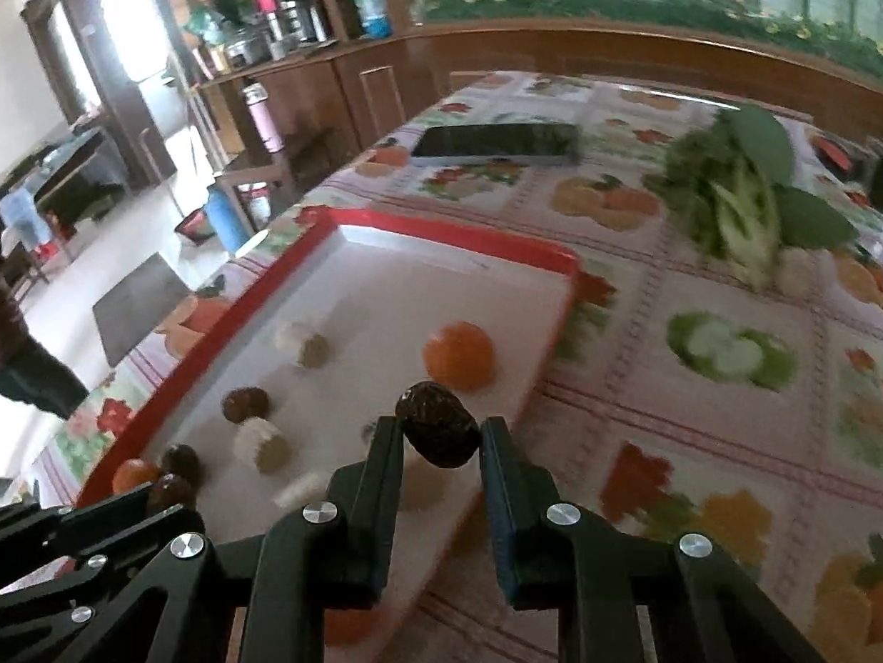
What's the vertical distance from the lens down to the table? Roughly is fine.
194 mm
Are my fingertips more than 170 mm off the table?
no
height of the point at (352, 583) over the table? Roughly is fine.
120 mm
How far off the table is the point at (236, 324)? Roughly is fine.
17 mm
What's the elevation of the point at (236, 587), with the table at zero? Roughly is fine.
123 mm
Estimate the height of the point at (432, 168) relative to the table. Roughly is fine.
0 mm
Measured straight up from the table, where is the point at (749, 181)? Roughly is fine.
37 mm
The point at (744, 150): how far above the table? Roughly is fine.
46 mm
